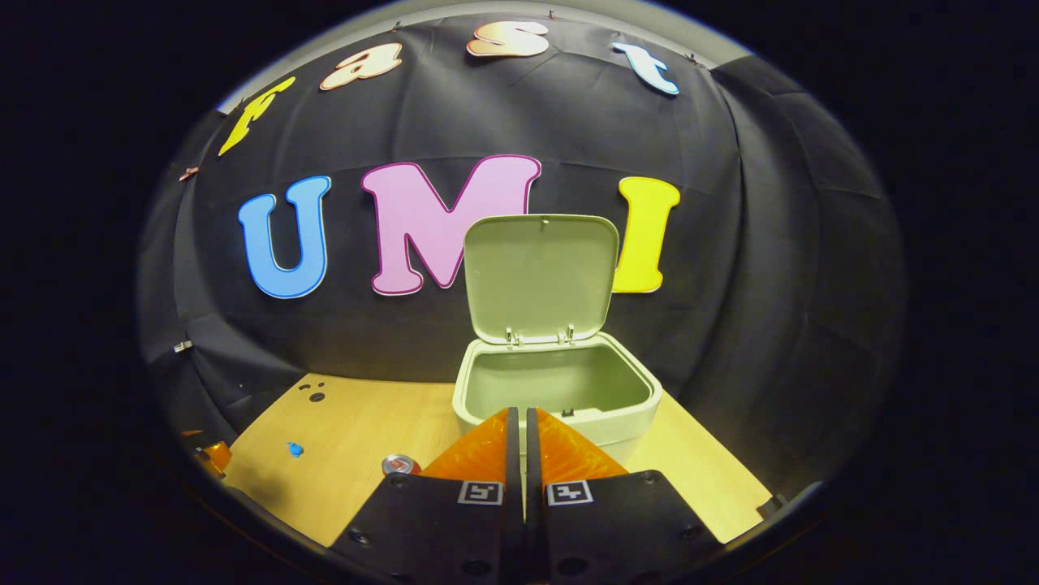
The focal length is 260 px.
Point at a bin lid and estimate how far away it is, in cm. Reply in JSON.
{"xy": [539, 254], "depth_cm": 32.6}
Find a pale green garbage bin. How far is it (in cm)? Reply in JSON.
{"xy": [542, 360], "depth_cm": 35.2}
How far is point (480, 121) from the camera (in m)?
0.386
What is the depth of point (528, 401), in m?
0.371
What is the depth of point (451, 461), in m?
0.086
